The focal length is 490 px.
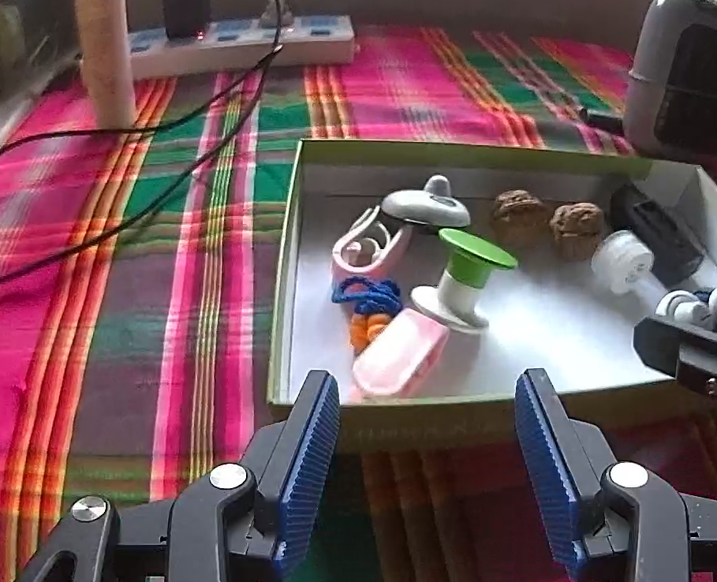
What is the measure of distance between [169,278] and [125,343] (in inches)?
1.57

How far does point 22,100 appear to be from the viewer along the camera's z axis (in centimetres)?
36.4

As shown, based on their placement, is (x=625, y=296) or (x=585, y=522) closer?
(x=585, y=522)

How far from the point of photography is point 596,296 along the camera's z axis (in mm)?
213

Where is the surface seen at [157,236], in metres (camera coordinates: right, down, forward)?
(-0.104, -0.026, 0.235)

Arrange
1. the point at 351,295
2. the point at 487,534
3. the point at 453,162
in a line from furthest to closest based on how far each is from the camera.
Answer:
the point at 453,162, the point at 351,295, the point at 487,534

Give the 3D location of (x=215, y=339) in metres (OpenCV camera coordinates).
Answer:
(-0.059, 0.020, 0.193)

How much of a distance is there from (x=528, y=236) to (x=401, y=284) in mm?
67

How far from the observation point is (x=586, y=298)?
0.211 m

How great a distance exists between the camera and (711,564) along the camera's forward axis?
0.057 meters

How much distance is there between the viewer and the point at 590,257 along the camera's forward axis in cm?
22.9

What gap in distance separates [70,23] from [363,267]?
532mm

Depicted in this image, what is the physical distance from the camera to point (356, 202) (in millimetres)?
252

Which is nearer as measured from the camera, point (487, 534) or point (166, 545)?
point (166, 545)

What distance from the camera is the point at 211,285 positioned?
8.44 inches

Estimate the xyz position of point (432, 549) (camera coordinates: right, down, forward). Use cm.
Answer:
(2.1, 8.4, 14.0)

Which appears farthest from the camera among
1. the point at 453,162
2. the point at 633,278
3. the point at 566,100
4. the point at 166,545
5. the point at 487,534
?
the point at 566,100

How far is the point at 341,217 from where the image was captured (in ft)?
0.800

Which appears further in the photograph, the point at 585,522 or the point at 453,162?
the point at 453,162

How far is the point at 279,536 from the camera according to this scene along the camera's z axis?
7.4cm

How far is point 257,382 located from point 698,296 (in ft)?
0.534

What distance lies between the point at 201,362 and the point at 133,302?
5.0 cm

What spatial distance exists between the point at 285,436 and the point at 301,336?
10.0cm
